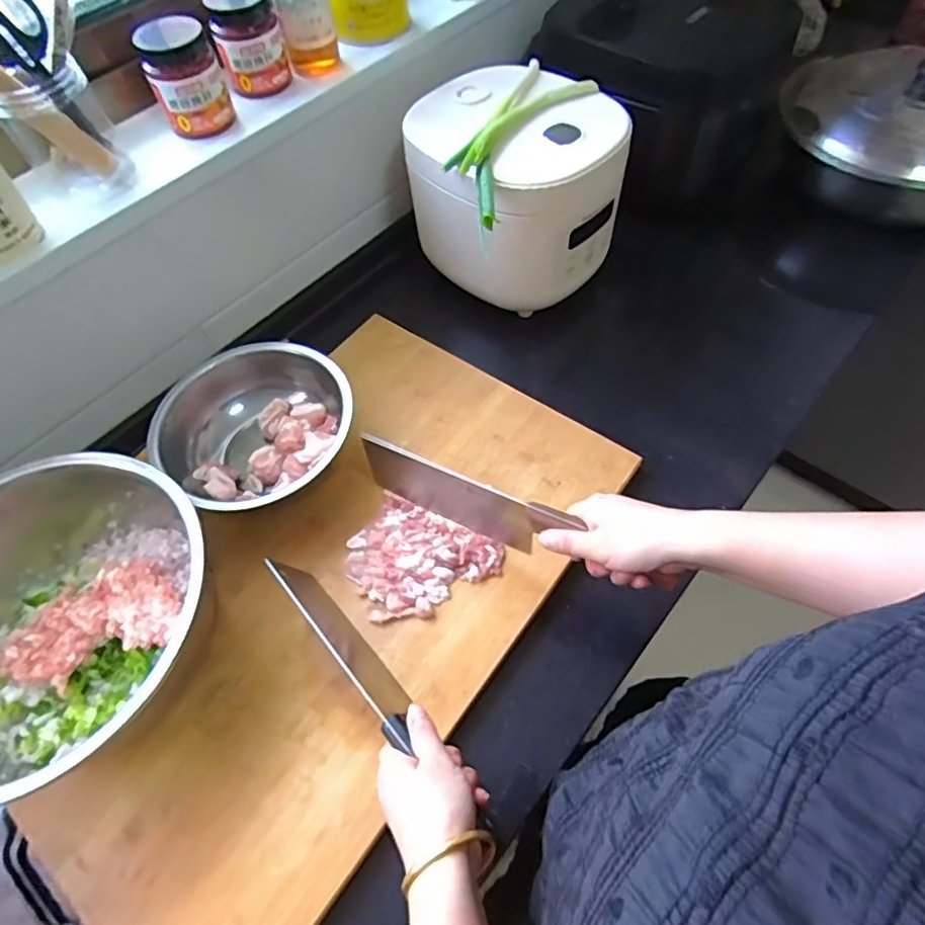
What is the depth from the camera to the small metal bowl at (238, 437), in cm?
60.7
